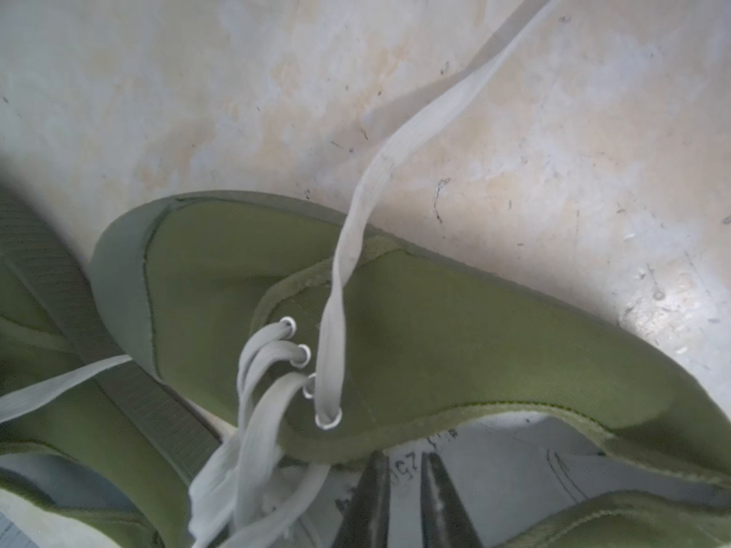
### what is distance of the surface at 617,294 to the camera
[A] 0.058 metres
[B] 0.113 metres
B

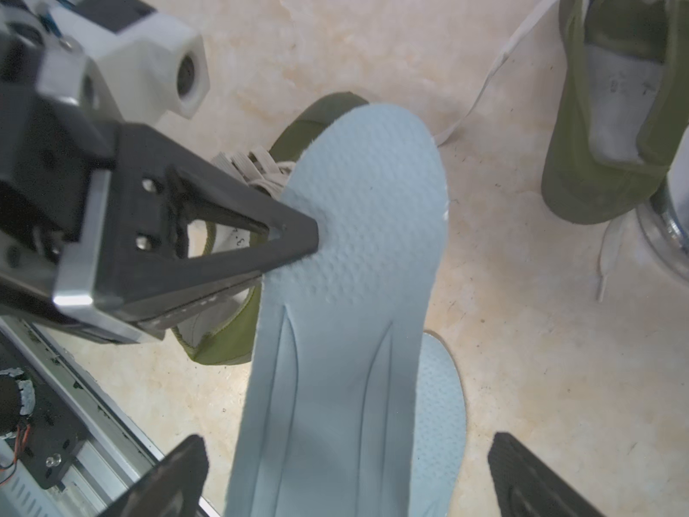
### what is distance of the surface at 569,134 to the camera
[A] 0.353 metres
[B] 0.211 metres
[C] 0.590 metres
B

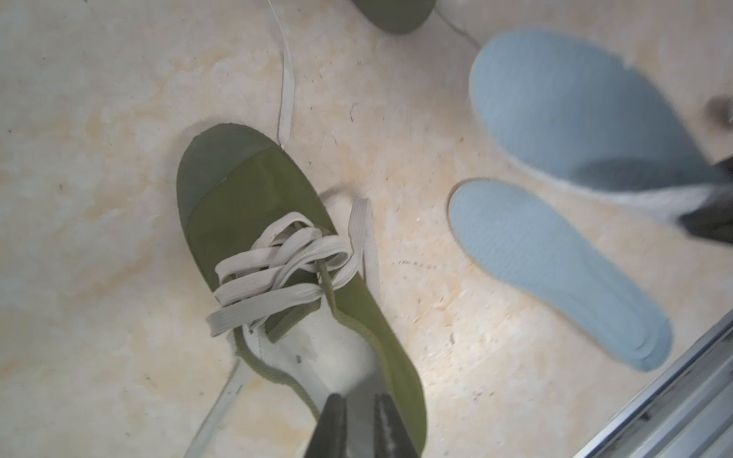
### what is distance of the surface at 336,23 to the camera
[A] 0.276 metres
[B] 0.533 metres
A

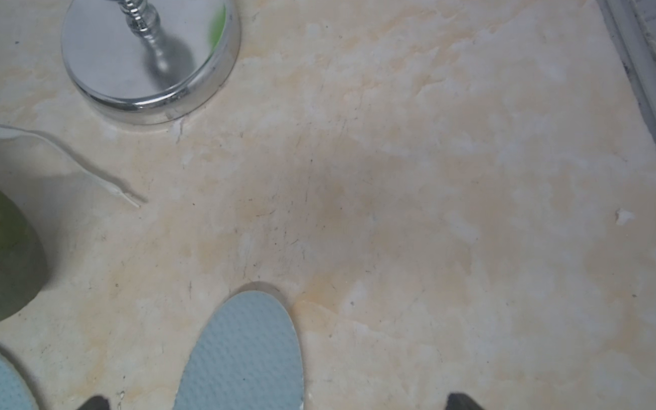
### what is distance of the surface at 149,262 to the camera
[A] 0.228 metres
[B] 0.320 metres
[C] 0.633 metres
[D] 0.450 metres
A

